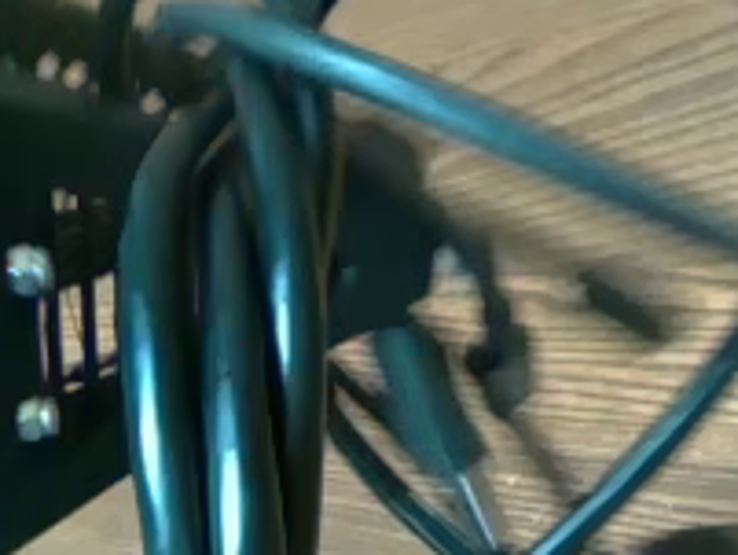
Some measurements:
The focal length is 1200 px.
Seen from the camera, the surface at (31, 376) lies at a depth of 15 cm.
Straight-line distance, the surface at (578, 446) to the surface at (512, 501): 3 cm.
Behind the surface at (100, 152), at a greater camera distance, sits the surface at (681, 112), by 33 cm.
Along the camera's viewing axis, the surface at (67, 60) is 20 cm out.
